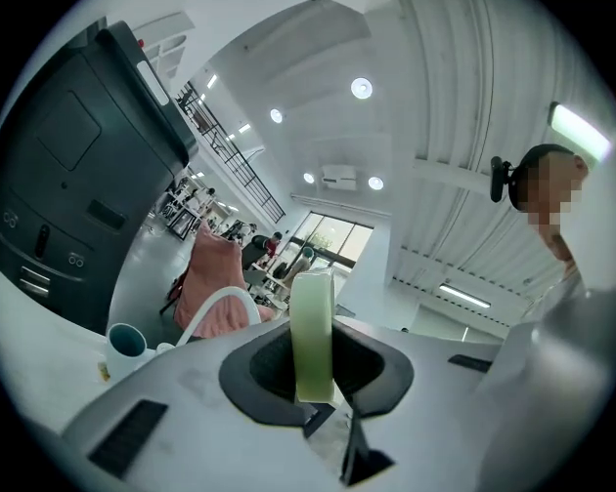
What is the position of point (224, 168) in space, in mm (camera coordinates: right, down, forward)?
(-2948, -2740, 4445)

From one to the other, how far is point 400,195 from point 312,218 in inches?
217.69

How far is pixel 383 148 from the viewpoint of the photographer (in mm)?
3824

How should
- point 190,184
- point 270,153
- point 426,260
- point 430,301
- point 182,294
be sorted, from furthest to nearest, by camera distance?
point 270,153, point 190,184, point 430,301, point 426,260, point 182,294

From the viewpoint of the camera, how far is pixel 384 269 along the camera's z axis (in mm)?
4451

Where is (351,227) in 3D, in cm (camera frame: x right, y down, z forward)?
(181.3, -75.5, 598.5)

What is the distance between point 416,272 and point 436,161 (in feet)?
9.41

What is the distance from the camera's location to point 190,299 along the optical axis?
0.68 metres

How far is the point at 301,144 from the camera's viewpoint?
5457 millimetres

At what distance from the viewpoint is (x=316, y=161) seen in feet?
19.14

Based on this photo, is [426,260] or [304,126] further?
[304,126]

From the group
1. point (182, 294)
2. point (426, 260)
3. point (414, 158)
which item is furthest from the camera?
point (426, 260)

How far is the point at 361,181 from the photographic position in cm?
538.9

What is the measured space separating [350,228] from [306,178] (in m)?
2.94

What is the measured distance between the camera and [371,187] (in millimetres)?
5350

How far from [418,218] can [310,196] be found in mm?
5992

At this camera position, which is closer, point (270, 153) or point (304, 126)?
point (304, 126)

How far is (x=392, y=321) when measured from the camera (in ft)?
11.93

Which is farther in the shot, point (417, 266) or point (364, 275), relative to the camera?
point (364, 275)

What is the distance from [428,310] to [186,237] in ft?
23.48

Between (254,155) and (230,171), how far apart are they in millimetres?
1313

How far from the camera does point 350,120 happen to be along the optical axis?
3655mm

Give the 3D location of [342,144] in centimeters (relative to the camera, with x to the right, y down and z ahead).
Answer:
(123.1, -360.2, 456.5)
